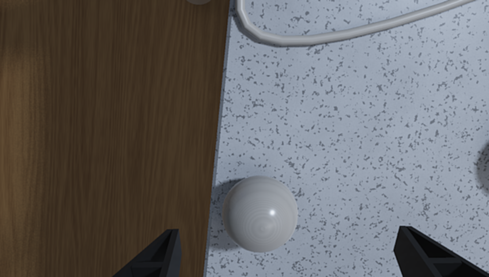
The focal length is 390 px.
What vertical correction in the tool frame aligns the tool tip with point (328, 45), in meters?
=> Up 0.018 m.
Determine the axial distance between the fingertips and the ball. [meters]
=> 0.067 m.
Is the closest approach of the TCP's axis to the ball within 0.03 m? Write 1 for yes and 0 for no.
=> 0
